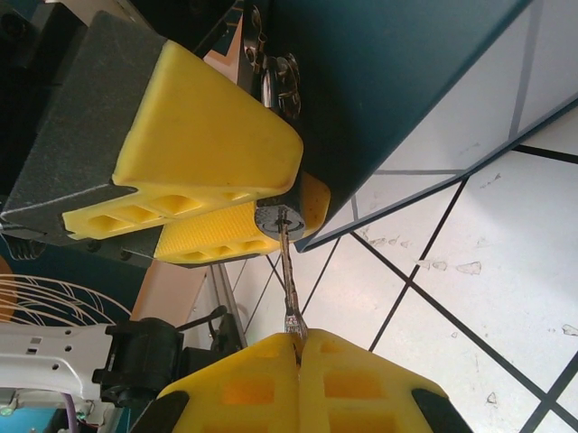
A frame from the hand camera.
Question: Looking at this photo, is the spot at <547, 198> farther from the camera than the spot at <34, 402>?
[a] Yes
[b] No
Answer: b

Question: What distance separates the spot at <531, 148> from the camera?
[a] 0.187 metres
[b] 0.089 metres
Answer: a

Question: Compute the depth of the spot at <564, 180> in camera coordinates.
[a] 0.168 metres
[b] 0.035 metres
[c] 0.365 metres
[d] 0.077 metres
Answer: a

Question: Between the spot at <107, 58> and the spot at <517, 359>, how far is it?
[a] 0.319 metres
[b] 0.196 metres
[c] 0.517 metres
Answer: b

Question: what depth is the spot at <517, 359> at
[a] 0.081 metres
[b] 0.163 metres
Answer: b

Question: distance camera the spot at <498, 340>
[a] 0.020 metres
[b] 0.174 metres
[c] 0.041 metres
[d] 0.084 metres
Answer: b

